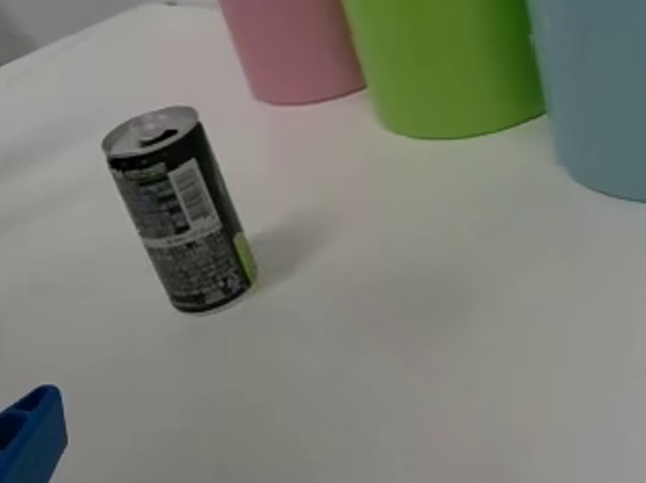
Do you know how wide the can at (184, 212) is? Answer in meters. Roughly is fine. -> Around 0.05 m.
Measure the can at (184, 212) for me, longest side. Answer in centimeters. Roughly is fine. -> Around 11 cm.
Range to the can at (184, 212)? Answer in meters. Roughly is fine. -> Around 0.41 m.
